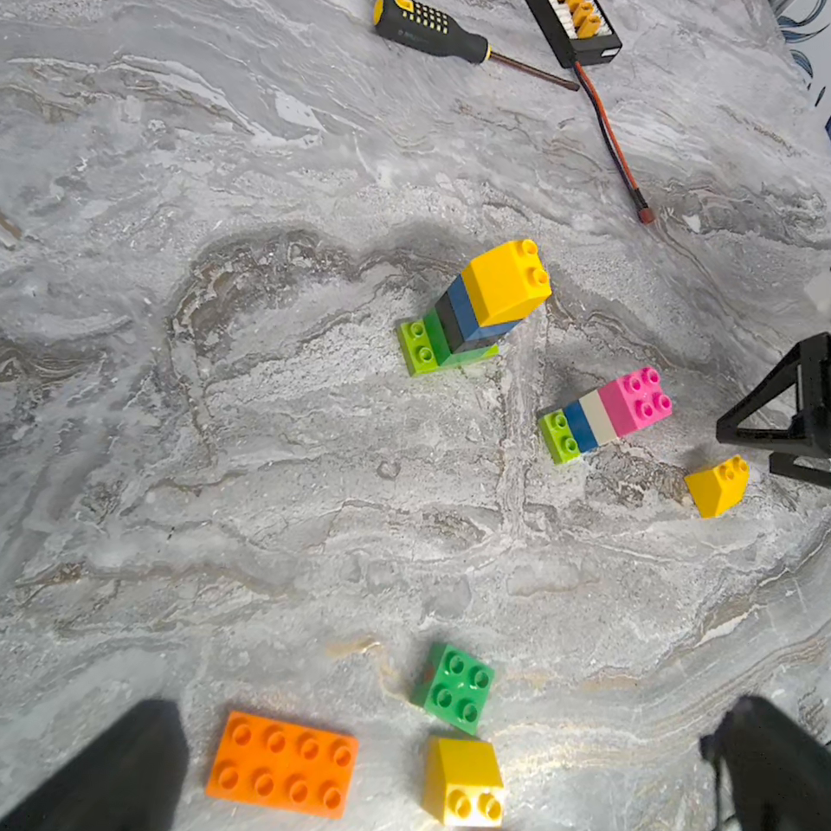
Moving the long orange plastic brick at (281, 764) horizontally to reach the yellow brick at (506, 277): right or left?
right
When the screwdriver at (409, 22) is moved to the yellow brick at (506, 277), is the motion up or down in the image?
down
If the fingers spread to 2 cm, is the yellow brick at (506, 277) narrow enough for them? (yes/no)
no
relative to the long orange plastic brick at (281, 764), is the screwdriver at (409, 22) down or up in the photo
up
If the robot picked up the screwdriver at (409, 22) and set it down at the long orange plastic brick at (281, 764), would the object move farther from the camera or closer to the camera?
closer
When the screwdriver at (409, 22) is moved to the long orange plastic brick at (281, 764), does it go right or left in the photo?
left
